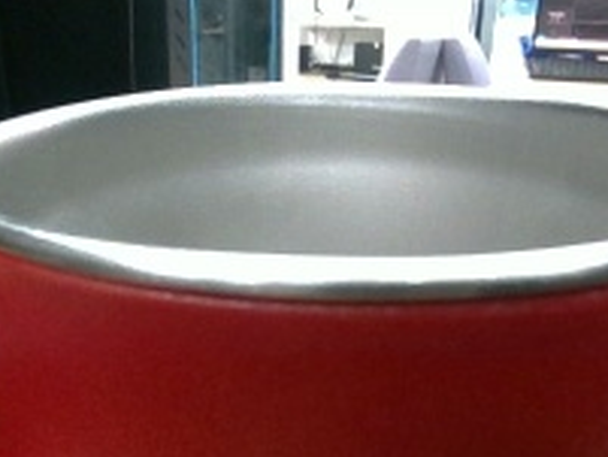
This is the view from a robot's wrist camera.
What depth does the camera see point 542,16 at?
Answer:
I'd estimate 5.3 feet.
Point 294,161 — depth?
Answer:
It's about 0.4 feet away.
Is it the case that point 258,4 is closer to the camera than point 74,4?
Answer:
No.
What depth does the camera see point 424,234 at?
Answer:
Point 424,234 sits about 0.4 feet away.
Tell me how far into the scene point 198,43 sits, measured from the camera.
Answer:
Somewhere near 4.8 feet.
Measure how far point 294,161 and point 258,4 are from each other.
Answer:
About 5.5 feet apart.
